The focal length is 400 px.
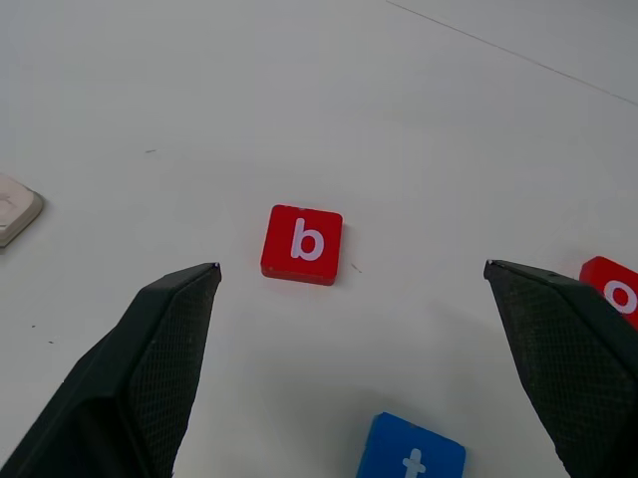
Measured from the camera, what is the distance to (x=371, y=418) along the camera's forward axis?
0.463 feet

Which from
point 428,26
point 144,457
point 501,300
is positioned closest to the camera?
point 144,457

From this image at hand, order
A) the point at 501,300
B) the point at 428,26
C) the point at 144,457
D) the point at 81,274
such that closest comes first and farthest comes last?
the point at 144,457 < the point at 501,300 < the point at 81,274 < the point at 428,26

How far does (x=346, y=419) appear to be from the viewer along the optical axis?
0.14 meters

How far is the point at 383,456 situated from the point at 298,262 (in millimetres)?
76

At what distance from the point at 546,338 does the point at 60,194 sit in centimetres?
20.2

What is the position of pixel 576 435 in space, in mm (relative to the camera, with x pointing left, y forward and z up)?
(-45, 67, -34)

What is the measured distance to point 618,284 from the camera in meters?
0.16

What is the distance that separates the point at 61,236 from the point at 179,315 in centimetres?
13.4

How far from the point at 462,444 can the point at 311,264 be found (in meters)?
0.08

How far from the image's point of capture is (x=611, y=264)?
0.554 ft

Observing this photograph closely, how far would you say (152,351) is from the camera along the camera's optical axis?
0.06 meters

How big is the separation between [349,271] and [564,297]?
0.361ft

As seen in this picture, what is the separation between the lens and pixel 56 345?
0.500 feet

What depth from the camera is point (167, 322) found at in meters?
0.07

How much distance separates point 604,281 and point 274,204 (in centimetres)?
14.8

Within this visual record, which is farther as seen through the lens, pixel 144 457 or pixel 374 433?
pixel 374 433

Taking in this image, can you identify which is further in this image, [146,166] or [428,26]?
[428,26]

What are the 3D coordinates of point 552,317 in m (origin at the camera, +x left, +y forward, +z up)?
(-0.046, 0.075, -0.015)

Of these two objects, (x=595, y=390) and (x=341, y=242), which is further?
(x=341, y=242)

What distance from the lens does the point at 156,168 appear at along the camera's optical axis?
0.640 ft

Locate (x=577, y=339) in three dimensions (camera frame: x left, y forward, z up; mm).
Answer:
(-46, 67, -17)

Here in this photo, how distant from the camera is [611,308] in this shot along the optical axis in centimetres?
6.9
